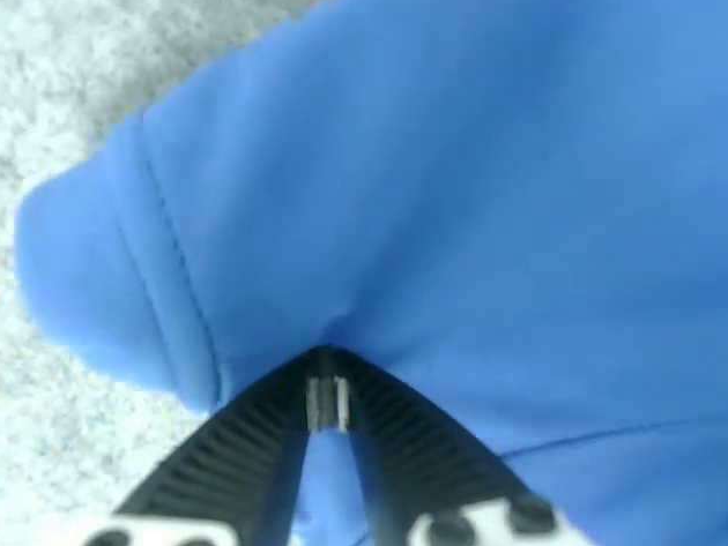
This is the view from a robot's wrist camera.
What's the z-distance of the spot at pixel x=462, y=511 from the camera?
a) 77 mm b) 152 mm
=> a
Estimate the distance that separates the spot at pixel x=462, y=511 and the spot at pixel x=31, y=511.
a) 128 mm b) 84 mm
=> a
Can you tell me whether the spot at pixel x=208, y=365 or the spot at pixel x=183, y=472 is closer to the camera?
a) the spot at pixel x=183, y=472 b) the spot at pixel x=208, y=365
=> a
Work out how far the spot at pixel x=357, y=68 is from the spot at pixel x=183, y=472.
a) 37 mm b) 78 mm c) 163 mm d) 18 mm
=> b
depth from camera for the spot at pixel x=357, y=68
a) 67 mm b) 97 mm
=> b
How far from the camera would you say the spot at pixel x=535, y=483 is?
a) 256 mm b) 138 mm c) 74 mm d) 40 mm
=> b
